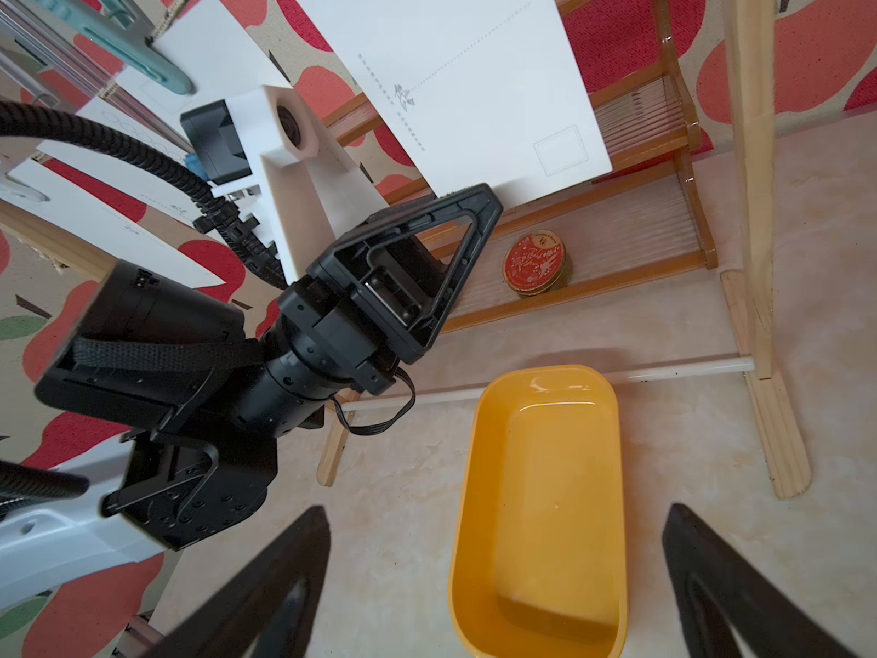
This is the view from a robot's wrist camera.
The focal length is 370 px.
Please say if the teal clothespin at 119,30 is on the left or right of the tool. Left
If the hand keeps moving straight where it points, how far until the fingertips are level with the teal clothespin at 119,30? 14.3 centimeters
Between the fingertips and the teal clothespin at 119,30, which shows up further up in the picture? The teal clothespin at 119,30
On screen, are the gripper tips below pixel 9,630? No
